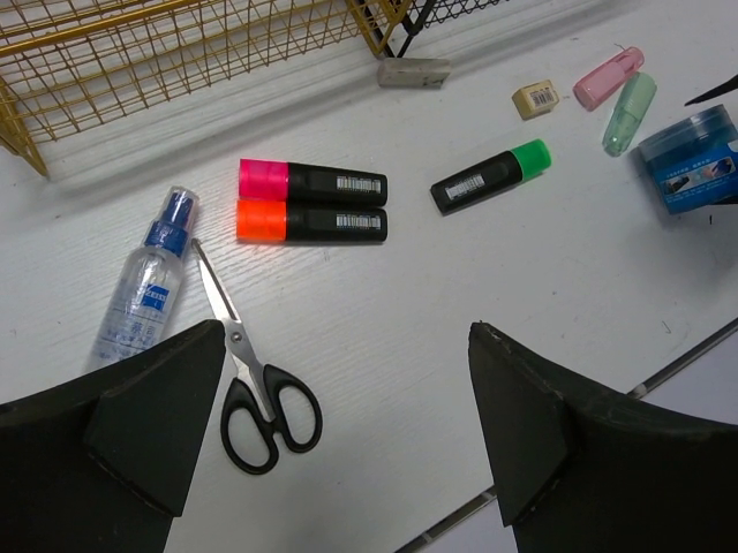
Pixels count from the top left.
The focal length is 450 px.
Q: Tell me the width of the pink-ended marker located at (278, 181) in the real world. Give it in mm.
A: 25
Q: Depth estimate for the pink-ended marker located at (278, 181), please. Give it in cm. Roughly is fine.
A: 30
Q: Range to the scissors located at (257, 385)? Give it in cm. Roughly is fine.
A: 30
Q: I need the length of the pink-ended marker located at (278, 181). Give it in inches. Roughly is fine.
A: 4
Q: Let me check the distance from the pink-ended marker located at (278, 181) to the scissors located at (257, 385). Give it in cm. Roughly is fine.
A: 14
